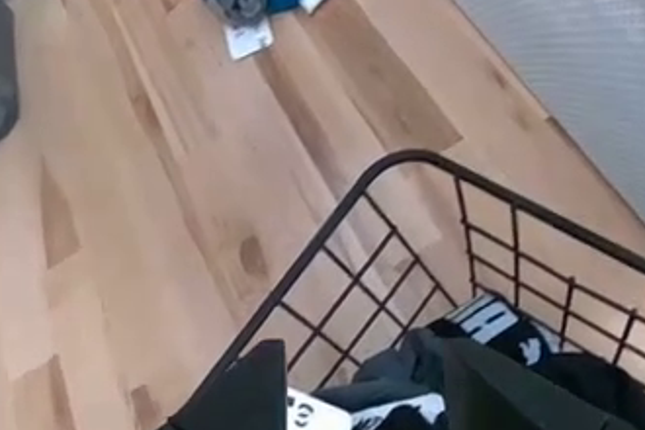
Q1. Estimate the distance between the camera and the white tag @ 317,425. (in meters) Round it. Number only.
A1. 0.25

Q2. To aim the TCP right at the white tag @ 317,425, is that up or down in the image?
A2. down

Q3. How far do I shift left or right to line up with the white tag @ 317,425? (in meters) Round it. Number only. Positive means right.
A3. -0.01

